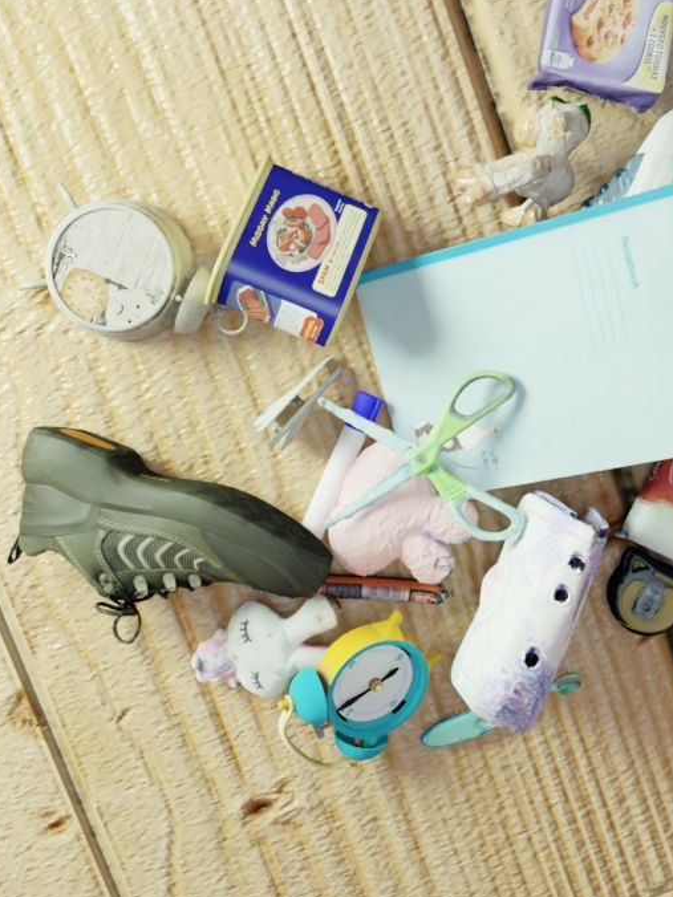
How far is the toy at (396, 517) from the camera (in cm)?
90.4
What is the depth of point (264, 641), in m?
0.905
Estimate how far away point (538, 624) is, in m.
0.850
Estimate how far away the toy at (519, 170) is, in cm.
86.0
